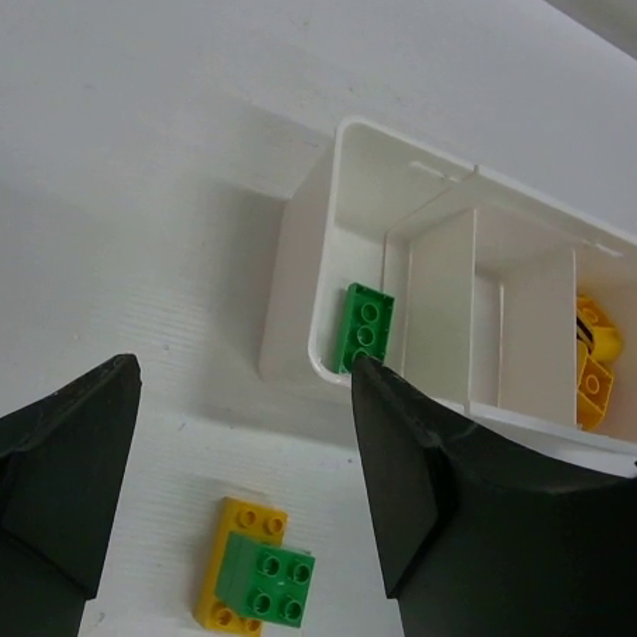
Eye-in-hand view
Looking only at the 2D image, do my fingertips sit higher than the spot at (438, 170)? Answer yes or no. no
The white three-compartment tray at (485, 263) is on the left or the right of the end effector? right
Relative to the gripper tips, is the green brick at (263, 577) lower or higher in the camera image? lower
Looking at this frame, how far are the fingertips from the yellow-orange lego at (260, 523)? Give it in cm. 17.3
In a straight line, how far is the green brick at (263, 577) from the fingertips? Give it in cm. 14.5
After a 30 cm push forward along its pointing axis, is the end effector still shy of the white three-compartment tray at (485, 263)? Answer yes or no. no
